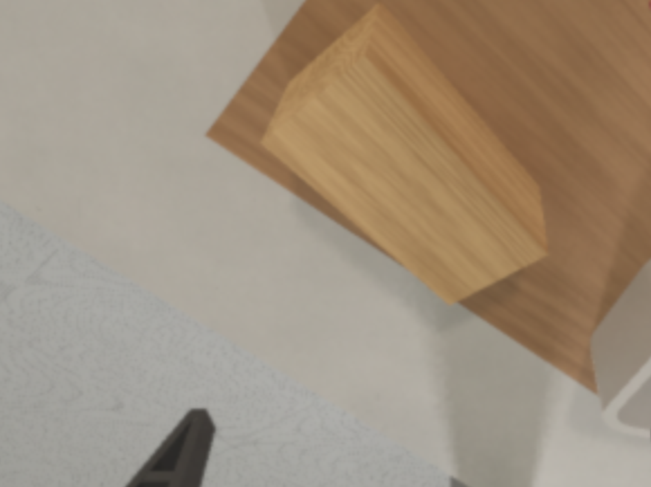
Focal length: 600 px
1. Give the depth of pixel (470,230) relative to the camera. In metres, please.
0.243 m
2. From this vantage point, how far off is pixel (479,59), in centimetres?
24.3 cm
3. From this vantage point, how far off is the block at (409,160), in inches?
8.9 in
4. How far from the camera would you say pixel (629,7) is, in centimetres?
21.6 cm
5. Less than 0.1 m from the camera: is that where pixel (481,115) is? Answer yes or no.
no
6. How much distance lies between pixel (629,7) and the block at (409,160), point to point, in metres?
0.104 m
